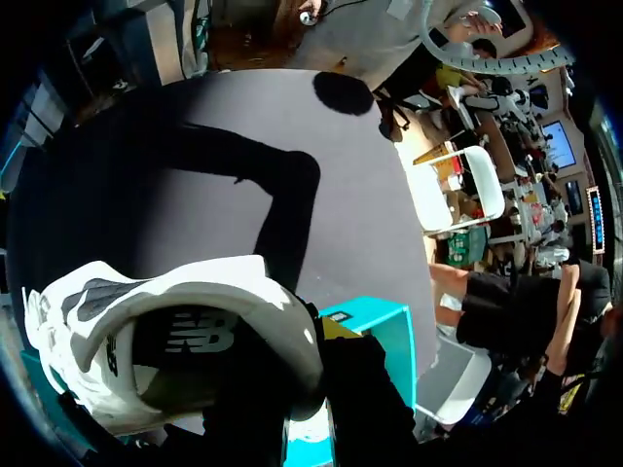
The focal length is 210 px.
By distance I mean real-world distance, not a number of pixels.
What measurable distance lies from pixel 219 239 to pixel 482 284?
1089mm

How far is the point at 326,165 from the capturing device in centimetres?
44.7

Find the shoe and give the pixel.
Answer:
[176,341]

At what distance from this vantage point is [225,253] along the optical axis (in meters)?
0.361

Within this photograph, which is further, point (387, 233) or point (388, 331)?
point (387, 233)

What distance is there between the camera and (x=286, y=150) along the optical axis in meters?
0.422

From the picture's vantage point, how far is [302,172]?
1.401 feet

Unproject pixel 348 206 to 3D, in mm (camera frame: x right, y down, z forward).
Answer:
(85, -70, 449)

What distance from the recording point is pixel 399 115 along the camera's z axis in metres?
1.624

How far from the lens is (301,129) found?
17.33 inches

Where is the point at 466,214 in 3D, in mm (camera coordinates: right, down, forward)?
(1416, -215, 1454)

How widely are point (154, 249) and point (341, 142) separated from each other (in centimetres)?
48.5

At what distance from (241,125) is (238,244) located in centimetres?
26.8

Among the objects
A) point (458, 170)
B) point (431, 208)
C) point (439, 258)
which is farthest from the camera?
point (439, 258)

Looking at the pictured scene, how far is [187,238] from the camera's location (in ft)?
1.121

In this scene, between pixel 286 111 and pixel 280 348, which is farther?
pixel 286 111

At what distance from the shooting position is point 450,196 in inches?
55.30

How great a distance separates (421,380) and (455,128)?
2.729 metres
